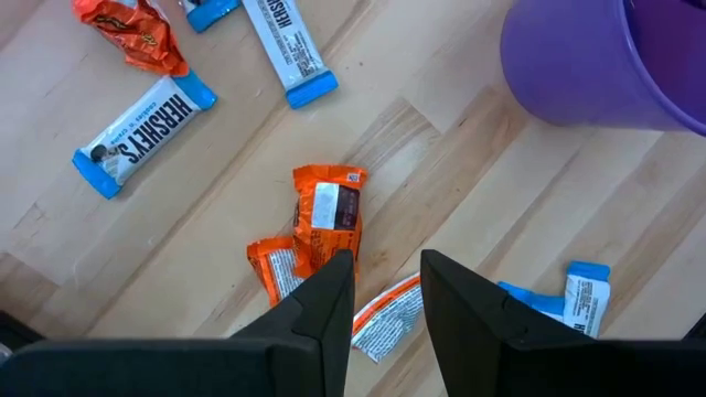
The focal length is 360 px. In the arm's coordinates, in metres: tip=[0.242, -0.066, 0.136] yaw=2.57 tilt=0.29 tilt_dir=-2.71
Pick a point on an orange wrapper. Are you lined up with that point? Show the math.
Orange wrapper: at (327, 183)
Where the gripper would land: (342, 211)
Offset right in the picture ≈ -0.010 m
Offset up in the picture ≈ 0.019 m
Picture right, in the arm's axes = (cos(yaw), sin(yaw)) = (cos(2.57), sin(2.57)) = (-0.841, 0.541)
Picture up, in the arm's axes = (-sin(yaw), cos(yaw)) = (-0.541, -0.841)
Move = offset right × picture right + offset up × picture up = -0.010 × (-0.841, 0.541) + 0.019 × (-0.541, -0.841) = (-0.002, -0.021) m
New position = tip + move = (0.242, -0.066) + (-0.002, -0.021) = (0.240, -0.087) m
Length of the move = √((-0.002)² + (-0.021)²) = 0.021 m
Lined up (within 0.02 m)? 0.021 ≥ 0.02, so no
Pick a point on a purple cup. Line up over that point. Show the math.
Purple cup: at (603, 56)
Where the gripper would land: (342, 211)
Offset right in the picture ≈ 0.106 m
Offset up in the picture ≈ 0.078 m
Picture right, in the arm's axes = (cos(yaw), sin(yaw)) = (cos(2.57), sin(2.57)) = (-0.841, 0.541)
Picture up, in the arm's axes = (-sin(yaw), cos(yaw)) = (-0.541, -0.841)
Move = offset right × picture right + offset up × picture up = 0.106 × (-0.841, 0.541) + 0.078 × (-0.541, -0.841) = (-0.131, -0.008) m
New position = tip + move = (0.242, -0.066) + (-0.131, -0.008) = (0.111, -0.074) m
Length of the move = √((-0.131)² + (-0.008)²) = 0.131 m
Lined up before the move (within 0.02 m)? 0.131 ≥ 0.02, so no
